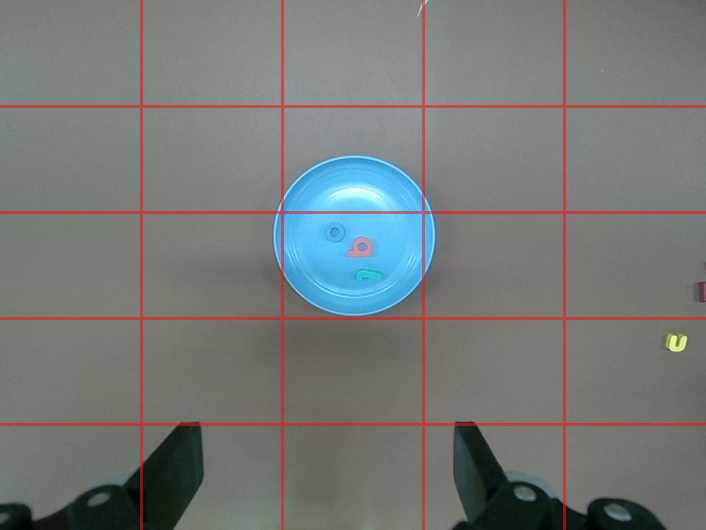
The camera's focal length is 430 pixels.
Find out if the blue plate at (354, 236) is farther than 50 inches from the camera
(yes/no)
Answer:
No
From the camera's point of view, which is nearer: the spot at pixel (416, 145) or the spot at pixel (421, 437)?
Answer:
spot at pixel (416, 145)
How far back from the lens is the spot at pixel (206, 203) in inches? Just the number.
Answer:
21.1
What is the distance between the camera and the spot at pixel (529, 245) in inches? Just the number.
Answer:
21.9
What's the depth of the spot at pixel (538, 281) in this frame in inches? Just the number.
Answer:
22.3
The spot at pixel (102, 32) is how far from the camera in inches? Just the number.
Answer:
19.3
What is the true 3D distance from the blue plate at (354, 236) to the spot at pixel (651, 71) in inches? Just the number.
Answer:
16.2
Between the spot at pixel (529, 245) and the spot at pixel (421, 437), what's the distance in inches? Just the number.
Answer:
12.1
